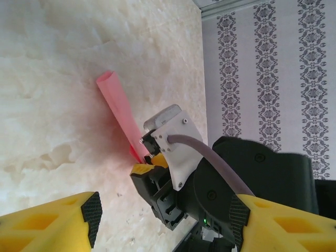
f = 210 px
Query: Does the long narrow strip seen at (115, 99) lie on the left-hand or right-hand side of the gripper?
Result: left
